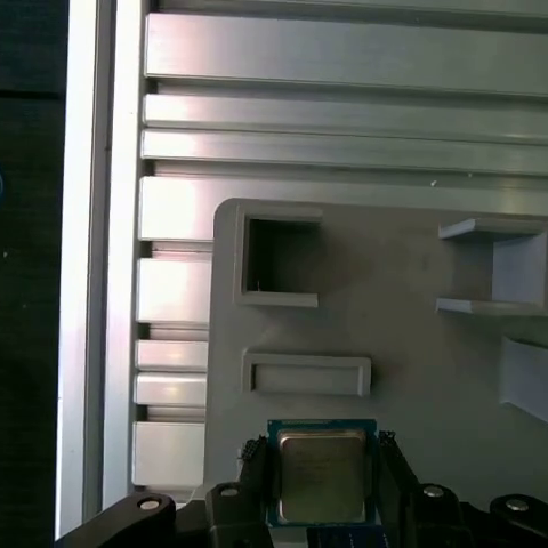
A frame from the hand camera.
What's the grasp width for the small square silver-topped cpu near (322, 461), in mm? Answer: 27 mm
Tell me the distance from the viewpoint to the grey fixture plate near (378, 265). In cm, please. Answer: 21.5 cm
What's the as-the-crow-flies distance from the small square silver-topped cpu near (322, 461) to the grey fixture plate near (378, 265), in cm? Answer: 10.1 cm
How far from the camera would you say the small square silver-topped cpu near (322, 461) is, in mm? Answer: 144 mm
